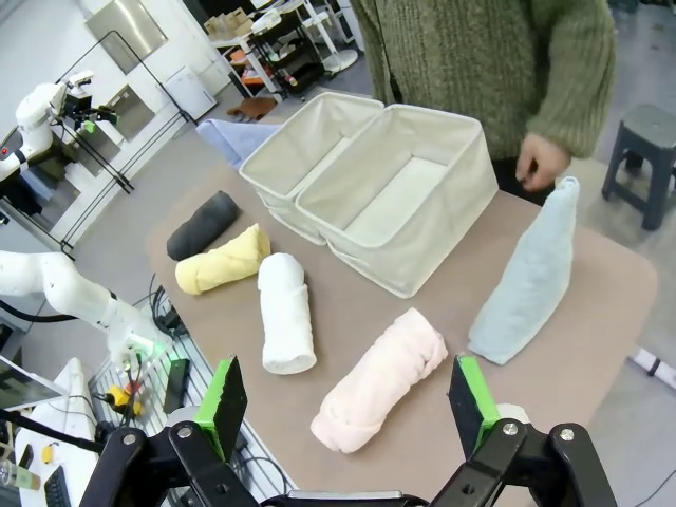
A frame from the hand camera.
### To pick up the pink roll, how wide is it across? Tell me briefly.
The span of the pink roll from edge to edge is 0.073 m.

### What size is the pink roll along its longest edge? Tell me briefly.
The longest measurement of the pink roll is around 0.211 m.

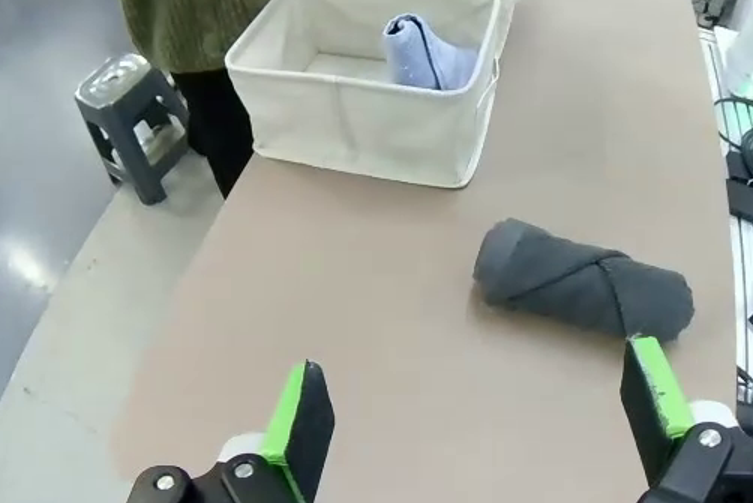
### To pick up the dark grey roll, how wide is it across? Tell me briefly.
The span of the dark grey roll from edge to edge is 0.076 m.

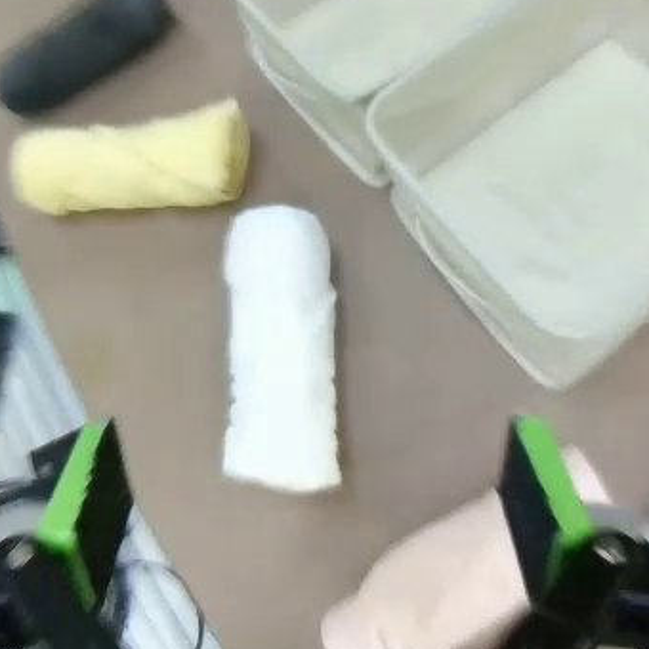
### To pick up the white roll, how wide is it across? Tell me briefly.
The span of the white roll from edge to edge is 0.079 m.

